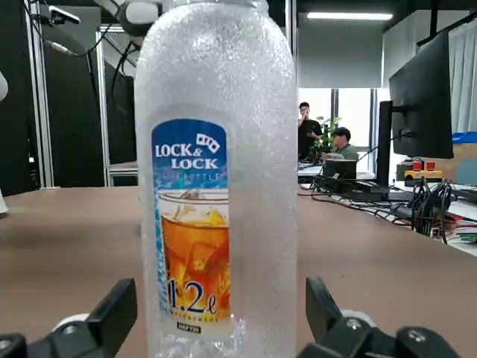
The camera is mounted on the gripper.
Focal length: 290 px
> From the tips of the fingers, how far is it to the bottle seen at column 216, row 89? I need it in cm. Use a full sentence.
The distance separating the bottle seen at column 216, row 89 from the fingertips is 9.9 cm.
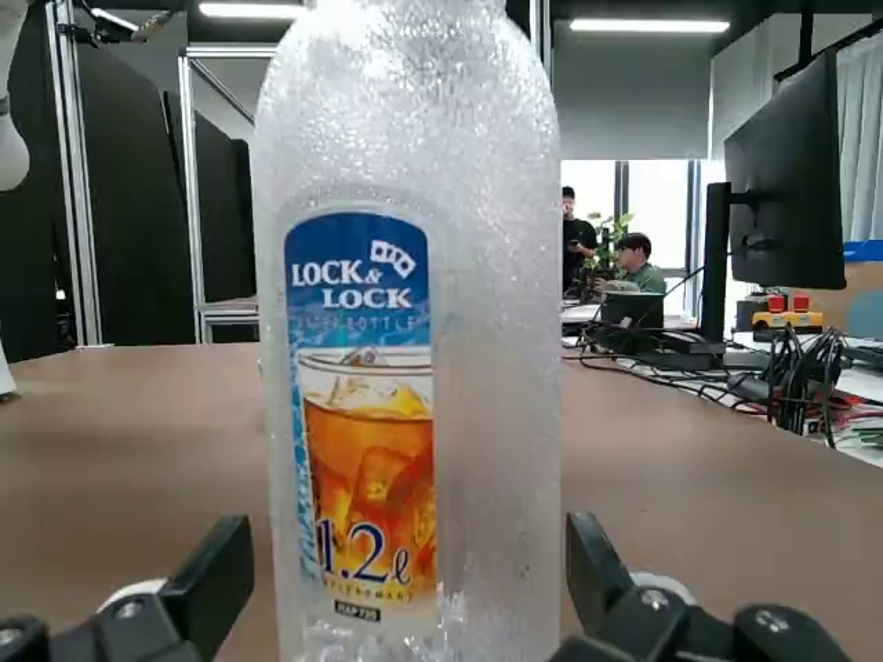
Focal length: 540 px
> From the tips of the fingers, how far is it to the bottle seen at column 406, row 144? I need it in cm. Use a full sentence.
The distance separating the bottle seen at column 406, row 144 from the fingertips is 10.4 cm.
